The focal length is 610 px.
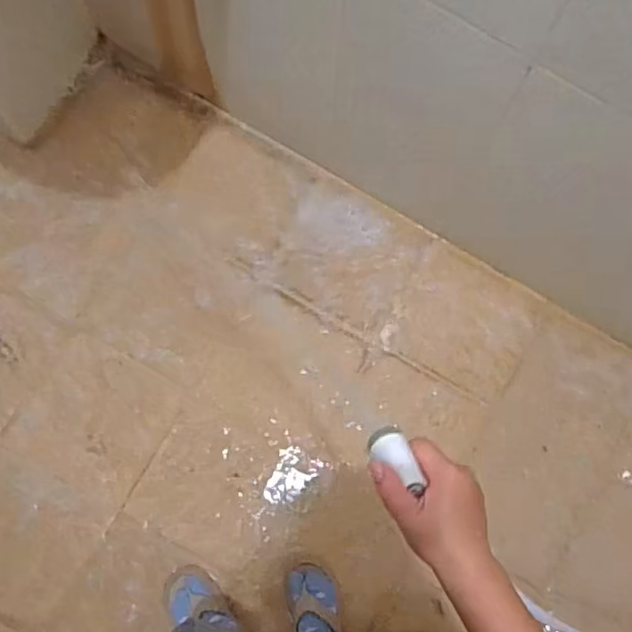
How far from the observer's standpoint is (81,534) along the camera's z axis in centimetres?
123.0

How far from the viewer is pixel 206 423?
129.7cm

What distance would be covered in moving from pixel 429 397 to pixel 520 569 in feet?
1.386

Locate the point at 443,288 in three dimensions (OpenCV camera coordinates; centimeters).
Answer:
(29.2, -4.6, 140.2)

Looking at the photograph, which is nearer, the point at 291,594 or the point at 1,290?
the point at 291,594

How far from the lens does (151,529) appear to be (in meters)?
1.226

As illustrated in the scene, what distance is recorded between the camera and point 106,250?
4.526 ft

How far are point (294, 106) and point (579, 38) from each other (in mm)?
585

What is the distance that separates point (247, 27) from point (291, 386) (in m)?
0.676

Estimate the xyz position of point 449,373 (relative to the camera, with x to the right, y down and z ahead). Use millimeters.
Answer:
(302, 142, 1354)

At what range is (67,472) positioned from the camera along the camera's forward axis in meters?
1.263

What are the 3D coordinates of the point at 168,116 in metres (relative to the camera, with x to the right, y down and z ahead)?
(-0.320, -0.417, 1.474)

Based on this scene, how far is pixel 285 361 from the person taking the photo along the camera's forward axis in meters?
1.344

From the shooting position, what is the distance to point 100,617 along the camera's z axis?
116.8 centimetres

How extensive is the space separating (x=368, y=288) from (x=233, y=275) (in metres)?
0.298

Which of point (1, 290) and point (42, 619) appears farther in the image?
point (1, 290)

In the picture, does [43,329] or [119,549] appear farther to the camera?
[43,329]

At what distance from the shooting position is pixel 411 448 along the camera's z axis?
47.2cm

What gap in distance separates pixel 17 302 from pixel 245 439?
0.561 m

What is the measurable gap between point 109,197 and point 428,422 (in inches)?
32.85

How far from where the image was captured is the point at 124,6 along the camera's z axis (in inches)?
53.54
